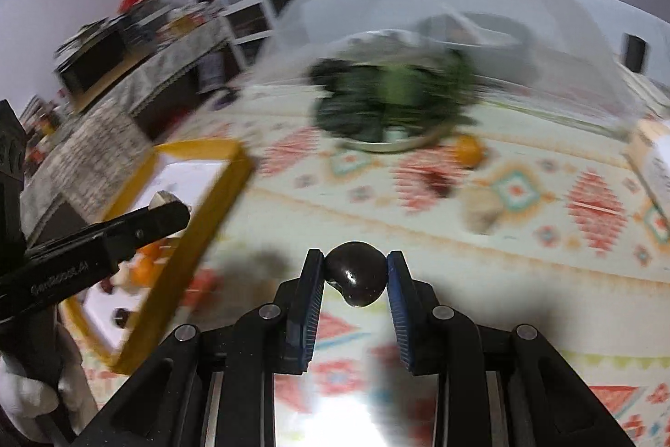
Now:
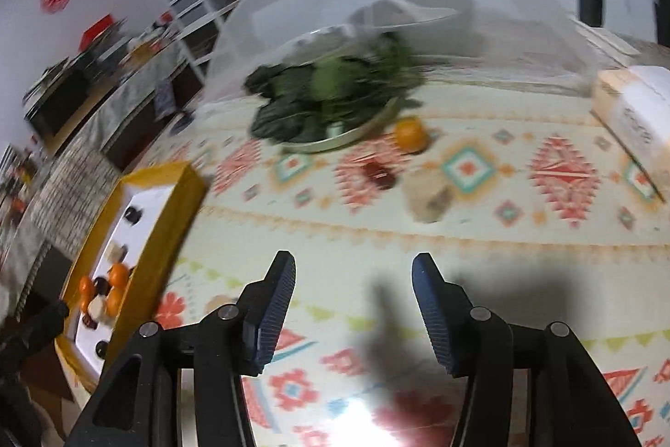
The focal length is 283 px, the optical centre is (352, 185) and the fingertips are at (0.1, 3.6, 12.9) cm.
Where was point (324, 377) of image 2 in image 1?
[372, 366]
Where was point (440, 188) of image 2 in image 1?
[495, 205]
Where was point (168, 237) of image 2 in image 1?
[209, 213]
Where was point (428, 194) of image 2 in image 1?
[484, 209]
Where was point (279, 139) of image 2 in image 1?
[341, 133]
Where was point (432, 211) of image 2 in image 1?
[482, 225]
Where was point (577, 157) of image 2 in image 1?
[609, 194]
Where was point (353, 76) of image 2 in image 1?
[422, 86]
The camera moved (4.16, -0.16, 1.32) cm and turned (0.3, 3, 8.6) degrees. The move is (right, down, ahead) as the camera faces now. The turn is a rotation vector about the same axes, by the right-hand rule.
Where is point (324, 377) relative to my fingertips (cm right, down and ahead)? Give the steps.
In image 1: (372, 366)
Lens distortion: too large to triangulate
Depth by eye ≈ 15.7 cm
Right of the camera ≈ -1.9 cm
Down from the camera ≈ 12.8 cm
Offset = (right, down, depth) - fingertips = (-1.9, 12.8, 15.7) - (0.1, 3.6, 12.9) = (-2.0, 9.2, 2.8) cm
If I closed now, would that point be between the fingertips? no
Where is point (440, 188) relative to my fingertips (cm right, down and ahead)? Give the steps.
In image 1: (495, 205)
Lens distortion: too large to triangulate
Depth by eye ≈ 20.1 cm
Right of the camera ≈ 6.5 cm
Down from the camera ≈ 0.3 cm
Offset = (right, down, depth) - fingertips = (6.5, 0.3, 20.1) - (0.1, 3.6, 12.9) = (6.4, -3.3, 7.2) cm
If I closed now, would that point be between the fingertips? no
